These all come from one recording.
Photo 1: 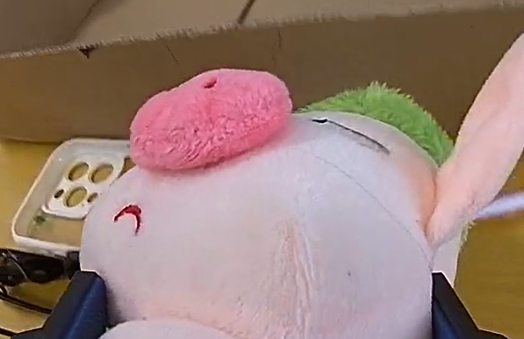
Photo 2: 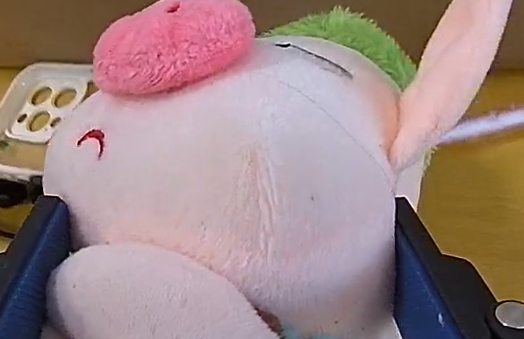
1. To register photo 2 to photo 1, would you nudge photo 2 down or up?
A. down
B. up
A.
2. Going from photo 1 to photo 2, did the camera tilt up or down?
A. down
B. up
A.
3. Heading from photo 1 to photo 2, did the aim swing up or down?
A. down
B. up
A.
